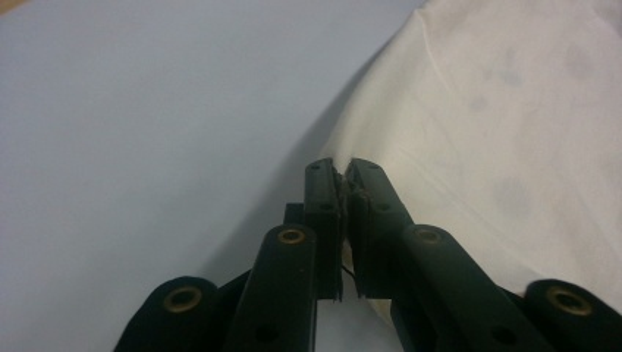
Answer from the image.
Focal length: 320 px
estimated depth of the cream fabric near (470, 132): 0.17 m
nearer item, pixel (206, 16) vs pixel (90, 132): Pixel (90, 132)
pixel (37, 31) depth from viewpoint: 0.19 m
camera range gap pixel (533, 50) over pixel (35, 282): 0.07 m
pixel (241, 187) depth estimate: 0.15 m
